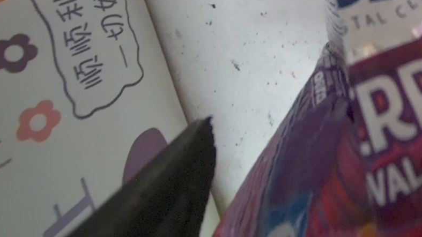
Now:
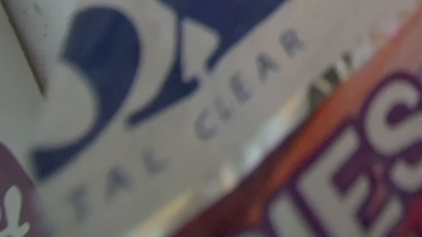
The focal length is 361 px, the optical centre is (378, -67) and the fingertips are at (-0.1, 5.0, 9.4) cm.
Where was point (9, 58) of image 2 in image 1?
[160, 70]
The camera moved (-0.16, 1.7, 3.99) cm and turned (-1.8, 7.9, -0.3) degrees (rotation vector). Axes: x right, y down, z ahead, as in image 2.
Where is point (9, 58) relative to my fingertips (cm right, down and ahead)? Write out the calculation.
Match in image 1: (160, 70)
Lens distortion: small
Without the rotation = (160, 70) rotated by (1.8, -7.9, 0.3) degrees = (88, 69)
Parallax in x = 88 - 9 = 79 px
Pixels from centre = 88 - 378 = -290 px
Depth = (focal length × move right - pixels from centre × move ahead) / parallax = (361 × (-0.16) - (-290) × 3.99) / 79 = (-57.76 - (-1157.1)) / 79 = 1099.34 / 79 = 13.9 cm
Right of the camera ≈ -14.3 cm
Down from the camera ≈ 4.5 cm
Offset = (right, down, depth) - fingertips = (-14.3, 4.5, 13.9) - (-0.1, 5.0, 9.4) = (-14.2, -0.5, 4.5) cm
If I closed now, would that point be between the fingertips? no
